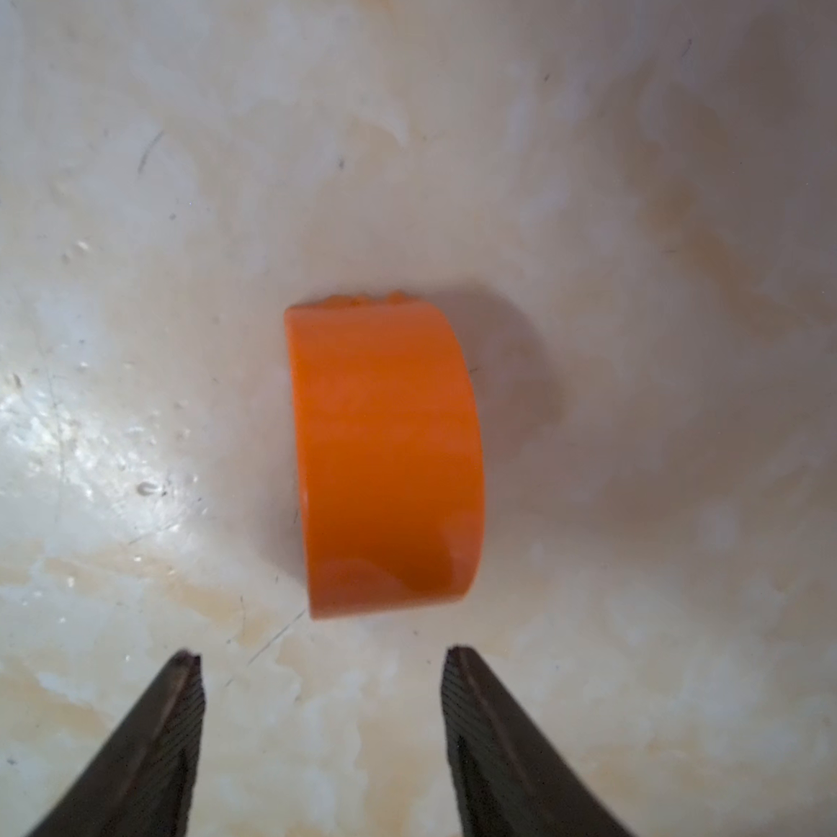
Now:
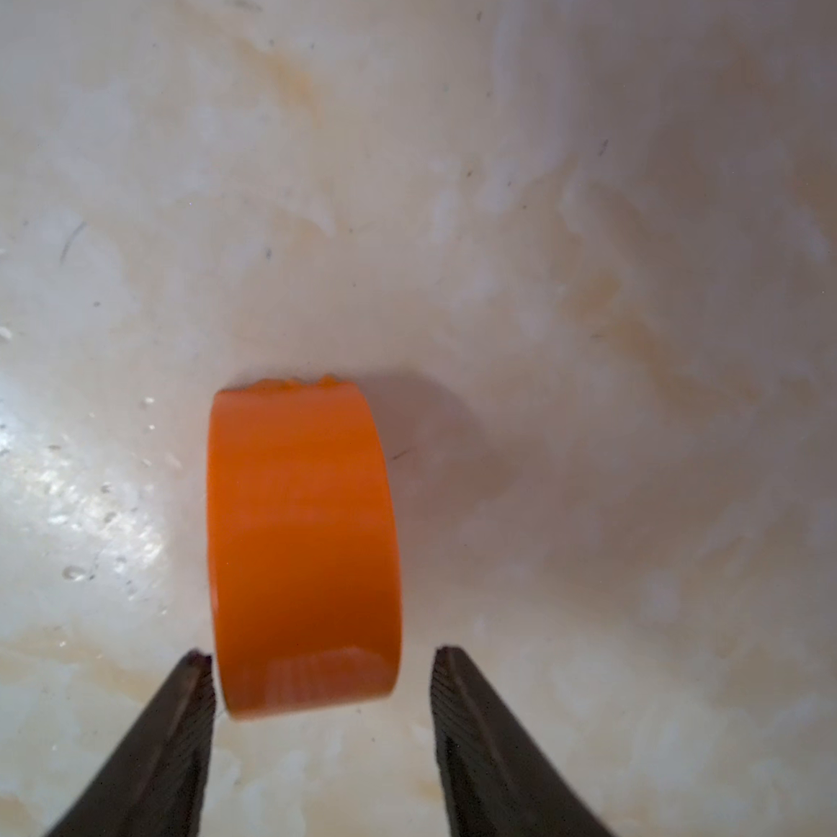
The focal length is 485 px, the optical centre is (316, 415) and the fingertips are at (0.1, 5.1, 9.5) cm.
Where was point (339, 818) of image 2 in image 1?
[391, 737]
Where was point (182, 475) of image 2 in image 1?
[252, 392]
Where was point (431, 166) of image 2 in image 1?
[508, 70]
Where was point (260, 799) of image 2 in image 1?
[319, 716]
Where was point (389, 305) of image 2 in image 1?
[460, 217]
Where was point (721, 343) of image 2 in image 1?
[798, 260]
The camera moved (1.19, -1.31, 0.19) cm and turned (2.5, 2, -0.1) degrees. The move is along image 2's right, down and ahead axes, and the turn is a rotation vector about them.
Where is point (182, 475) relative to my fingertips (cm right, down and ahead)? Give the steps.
In image 1: (252, 392)
Lens distortion: small, but non-square pixels can throw off triangulation
Estimated depth ≈ 11.3 cm
Right of the camera = (x - centre x) · depth / focal length = (182 - 316) · 11.3 / 485 = -3.1 cm
Down from the camera = (y - centre y) · depth / focal length = (475 - 415) · 11.3 / 485 = 1.4 cm
Offset = (right, down, depth) - fingertips = (-3.1, 1.4, 11.3) - (0.1, 5.1, 9.5) = (-3.2, -3.7, 1.8) cm
Would the fingertips close on that exact spot? no
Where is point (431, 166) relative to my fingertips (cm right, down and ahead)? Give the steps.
In image 1: (508, 70)
Lens distortion: small
Without the rotation = (508, 70) rotated by (-2.5, -2, 0.1) degrees = (484, 105)
Shift in y = 105 - 166 = -61 px
Pixels from centre = 105 - 415 = -310 px
Depth = (focal length · move down - pixels from centre · move ahead) / shift = (485 · (-1.31) - (-310) · 0.19) / (-61) = (-635.35 - (-58.9)) / (-61) = -576.45 / (-61) = 9.5 cm
Right of the camera ≈ 2.2 cm
Down from the camera ≈ -4.5 cm
Offset = (right, down, depth) - fingertips = (2.2, -4.5, 9.5) - (0.1, 5.1, 9.5) = (2.1, -9.6, 0.0) cm
Would the fingertips close on that exact spot? no
